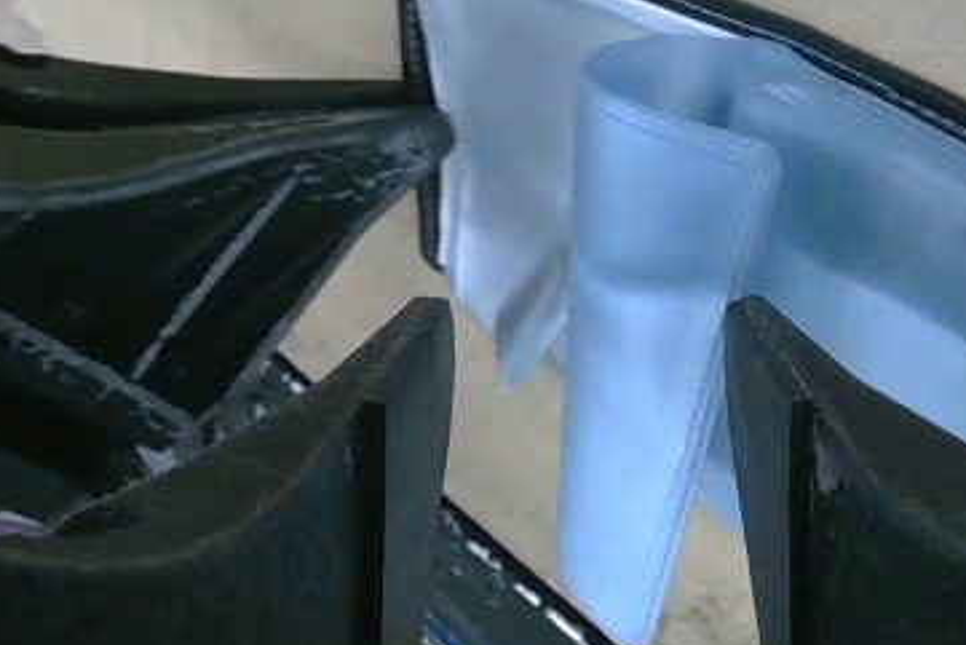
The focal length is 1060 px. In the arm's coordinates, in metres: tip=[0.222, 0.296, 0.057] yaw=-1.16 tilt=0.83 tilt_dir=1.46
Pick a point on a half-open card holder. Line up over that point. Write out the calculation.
Half-open card holder: at (675, 151)
Going straight down, the gripper lands at: (644, 280)
Error right in the picture: about 0.004 m
Error up in the picture: about 0.021 m
Picture right, in the arm's axes = (cos(yaw), sin(yaw)) = (cos(-1.16), sin(-1.16)) = (0.399, -0.917)
Picture up, in the arm's axes = (-sin(yaw), cos(yaw)) = (0.917, 0.399)
Move = error right * picture right + error up * picture up = 0.004 * (0.399, -0.917) + 0.021 * (0.917, 0.399) = (0.021, 0.005) m
Target = tip + move = (0.222, 0.296) + (0.021, 0.005) = (0.243, 0.301) m
Distance to move = sqrt(0.021^2 + 0.005^2) = 0.022 m
Lined up to begin with (within 0.02 m)? 0.022 >= 0.02, so no
